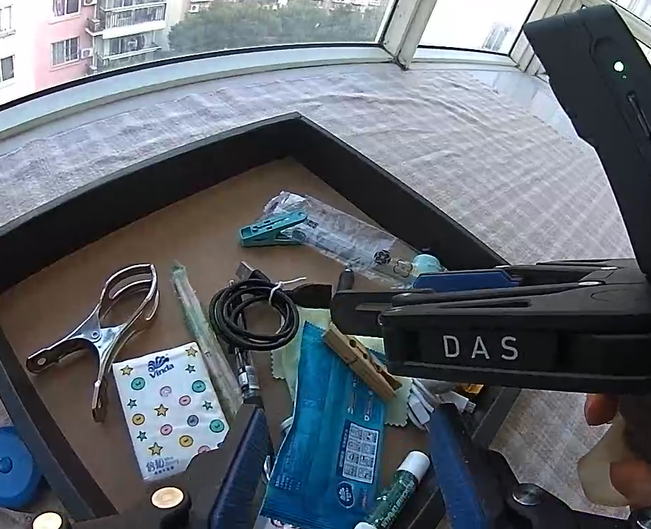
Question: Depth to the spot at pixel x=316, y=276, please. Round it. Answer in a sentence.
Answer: Relative to the camera, the spot at pixel x=316, y=276 sits at a depth of 34 centimeters.

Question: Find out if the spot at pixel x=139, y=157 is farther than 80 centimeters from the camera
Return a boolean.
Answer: False

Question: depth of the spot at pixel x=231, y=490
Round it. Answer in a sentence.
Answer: From the lens, the spot at pixel x=231, y=490 is about 8 centimeters away.

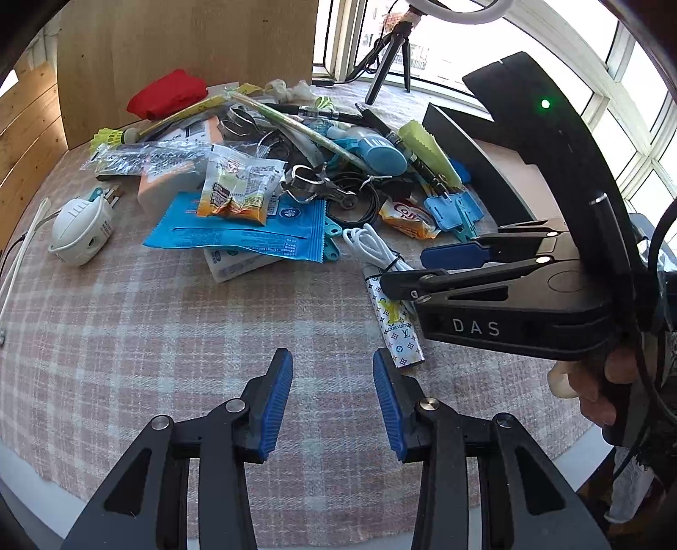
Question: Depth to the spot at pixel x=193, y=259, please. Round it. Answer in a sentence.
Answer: Relative to the camera, the spot at pixel x=193, y=259 sits at a depth of 18 centimeters.

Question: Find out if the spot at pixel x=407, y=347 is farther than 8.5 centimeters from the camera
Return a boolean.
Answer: True

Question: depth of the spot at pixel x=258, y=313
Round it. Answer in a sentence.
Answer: From the lens, the spot at pixel x=258, y=313 is about 17 centimeters away.

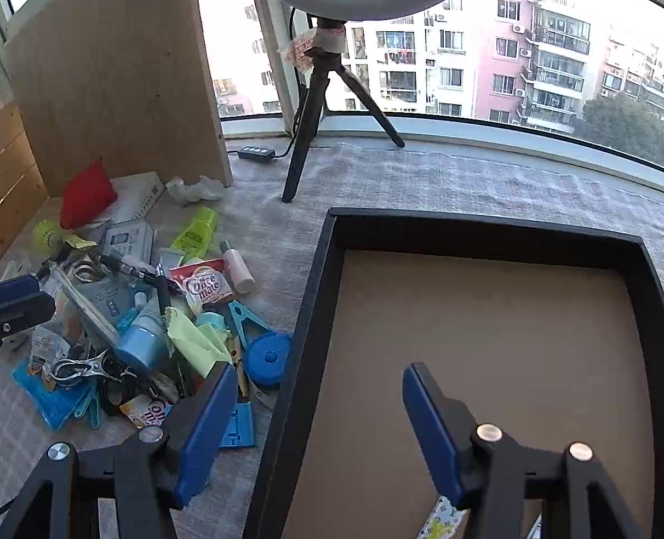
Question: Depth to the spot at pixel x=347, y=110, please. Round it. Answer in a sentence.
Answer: Relative to the camera, the spot at pixel x=347, y=110 sits at a depth of 50 centimeters.

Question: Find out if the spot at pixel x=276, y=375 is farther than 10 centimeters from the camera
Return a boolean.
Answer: True

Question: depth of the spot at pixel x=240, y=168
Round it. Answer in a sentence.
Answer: From the lens, the spot at pixel x=240, y=168 is about 48 centimeters away.

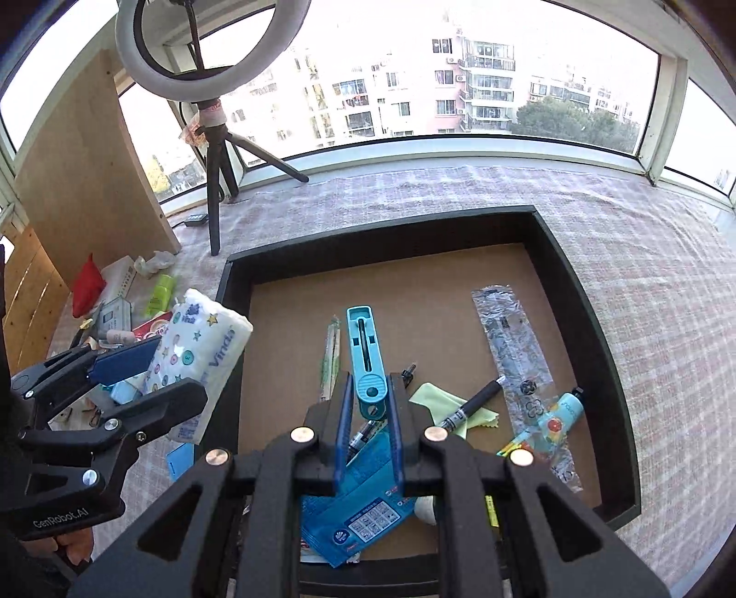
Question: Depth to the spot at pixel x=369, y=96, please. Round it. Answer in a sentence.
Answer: Relative to the camera, the spot at pixel x=369, y=96 sits at a depth of 36 centimeters.

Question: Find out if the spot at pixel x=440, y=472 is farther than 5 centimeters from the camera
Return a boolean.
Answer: True

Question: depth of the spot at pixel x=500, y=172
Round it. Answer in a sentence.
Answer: From the lens, the spot at pixel x=500, y=172 is about 37 centimeters away.

